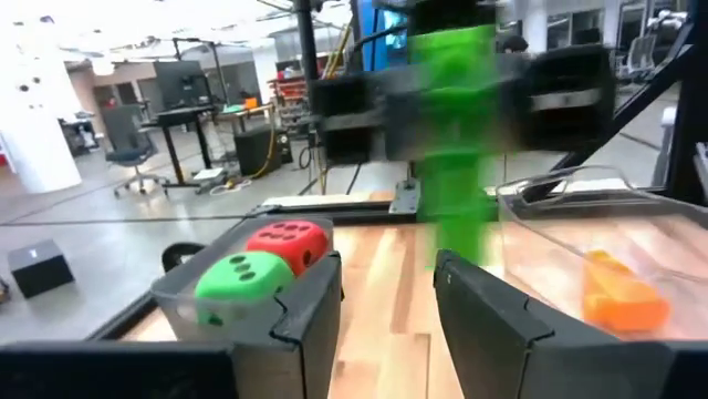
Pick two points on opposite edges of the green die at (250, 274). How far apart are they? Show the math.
True size ~ 8.9 cm
Edges: (200, 309), (278, 256)
Size in pixels = sqrt((278 - 200)**2 + (309 - 256)**2) = 94 px
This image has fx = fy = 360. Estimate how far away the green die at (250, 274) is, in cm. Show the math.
Depth = focal length * true size / size in pixels = 360 * 8.9 / 94 = 34.1 cm
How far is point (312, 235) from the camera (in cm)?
44.2
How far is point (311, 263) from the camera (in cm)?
42.9
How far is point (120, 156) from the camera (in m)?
4.747
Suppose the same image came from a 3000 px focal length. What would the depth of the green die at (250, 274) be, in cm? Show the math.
Depth = focal length * true size / size in pixels = 3000 * 8.9 / 94 = 284.0 cm
